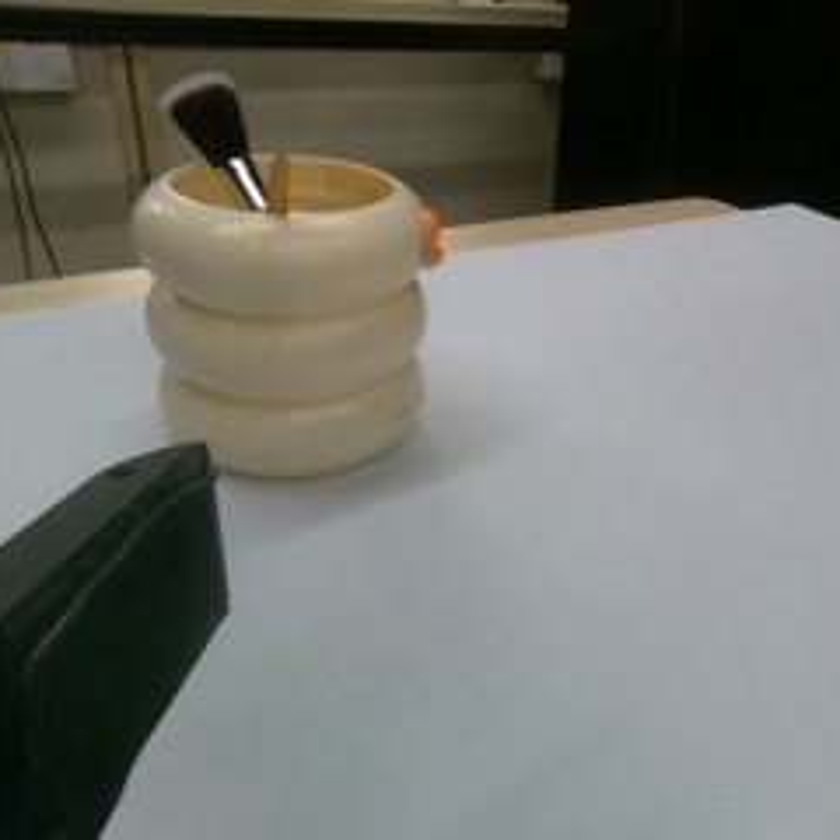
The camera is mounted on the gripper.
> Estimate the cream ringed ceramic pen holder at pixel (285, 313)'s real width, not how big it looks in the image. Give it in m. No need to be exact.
About 0.10 meters
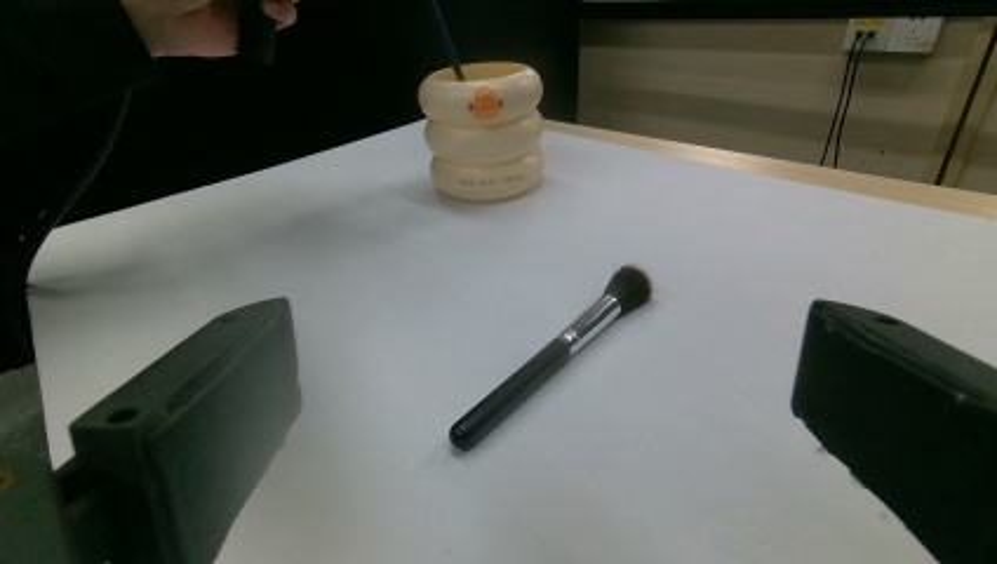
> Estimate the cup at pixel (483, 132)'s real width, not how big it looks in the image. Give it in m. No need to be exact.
About 0.10 meters
